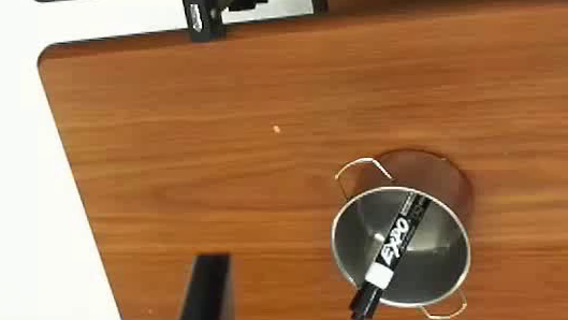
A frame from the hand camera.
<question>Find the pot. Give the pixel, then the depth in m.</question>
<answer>(443,178), 0.552 metres</answer>
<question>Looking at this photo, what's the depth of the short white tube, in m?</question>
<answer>No short white tube in view, so I can't say.</answer>
